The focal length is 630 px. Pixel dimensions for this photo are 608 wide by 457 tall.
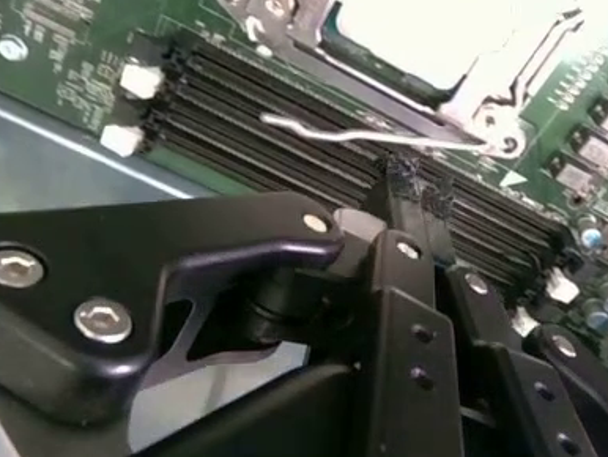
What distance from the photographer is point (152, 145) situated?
0.642 ft

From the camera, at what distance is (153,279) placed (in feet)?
0.274

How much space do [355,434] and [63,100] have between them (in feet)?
0.545

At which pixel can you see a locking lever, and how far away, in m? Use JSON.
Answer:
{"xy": [342, 134], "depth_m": 0.195}

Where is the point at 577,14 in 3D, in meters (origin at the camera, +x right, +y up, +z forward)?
(0.074, 0.058, 0.165)

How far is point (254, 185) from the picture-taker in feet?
0.686

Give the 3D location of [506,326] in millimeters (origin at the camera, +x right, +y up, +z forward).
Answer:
(37, -18, 111)

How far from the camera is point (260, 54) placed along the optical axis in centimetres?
18.4

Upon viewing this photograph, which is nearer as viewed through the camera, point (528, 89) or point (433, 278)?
point (433, 278)

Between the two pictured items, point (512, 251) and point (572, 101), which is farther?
point (512, 251)

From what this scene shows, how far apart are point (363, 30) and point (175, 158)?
75mm

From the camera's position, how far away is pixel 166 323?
0.095 m

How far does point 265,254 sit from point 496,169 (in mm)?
121

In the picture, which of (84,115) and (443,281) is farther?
(84,115)

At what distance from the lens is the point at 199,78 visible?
0.188 m

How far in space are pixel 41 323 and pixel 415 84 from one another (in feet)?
0.452

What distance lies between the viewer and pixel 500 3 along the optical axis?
16.4 centimetres

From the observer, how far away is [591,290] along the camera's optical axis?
0.720ft

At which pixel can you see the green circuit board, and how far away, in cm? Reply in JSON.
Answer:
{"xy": [60, 16], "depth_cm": 18.8}
